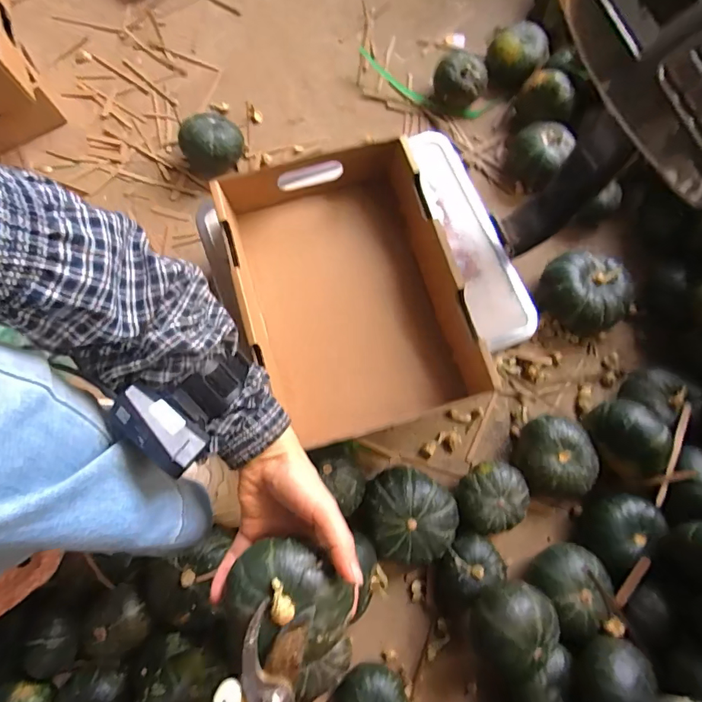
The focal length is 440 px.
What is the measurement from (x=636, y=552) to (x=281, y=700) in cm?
39.2

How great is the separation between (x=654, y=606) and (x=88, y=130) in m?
0.933

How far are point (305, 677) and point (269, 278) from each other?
1.392ft

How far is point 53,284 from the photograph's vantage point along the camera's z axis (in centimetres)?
23.9

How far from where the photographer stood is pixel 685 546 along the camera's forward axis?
429 millimetres

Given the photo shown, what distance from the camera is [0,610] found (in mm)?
423

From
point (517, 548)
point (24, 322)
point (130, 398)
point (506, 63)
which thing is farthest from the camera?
point (506, 63)

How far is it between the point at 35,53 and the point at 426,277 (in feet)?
2.397

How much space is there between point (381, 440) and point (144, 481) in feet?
0.952

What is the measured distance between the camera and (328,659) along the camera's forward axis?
45.0 centimetres

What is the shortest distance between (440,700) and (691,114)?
59.0 cm

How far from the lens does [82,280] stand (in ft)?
0.809

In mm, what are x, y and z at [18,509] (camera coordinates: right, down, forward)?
(-160, 76, 211)

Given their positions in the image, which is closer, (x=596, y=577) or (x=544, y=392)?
(x=596, y=577)

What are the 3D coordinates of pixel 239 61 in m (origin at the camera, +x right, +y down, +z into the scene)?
(-0.177, -0.458, 0.692)

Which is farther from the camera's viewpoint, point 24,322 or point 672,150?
point 672,150

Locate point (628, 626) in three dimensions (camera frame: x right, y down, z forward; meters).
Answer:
(0.281, 0.279, 0.442)

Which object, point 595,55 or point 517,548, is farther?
point 517,548

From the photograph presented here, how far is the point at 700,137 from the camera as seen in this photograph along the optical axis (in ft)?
0.996

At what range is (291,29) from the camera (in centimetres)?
71.1

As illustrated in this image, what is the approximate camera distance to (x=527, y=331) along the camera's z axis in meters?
0.497

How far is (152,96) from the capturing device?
67.0cm

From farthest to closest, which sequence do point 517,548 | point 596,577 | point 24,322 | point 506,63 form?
point 506,63, point 517,548, point 596,577, point 24,322
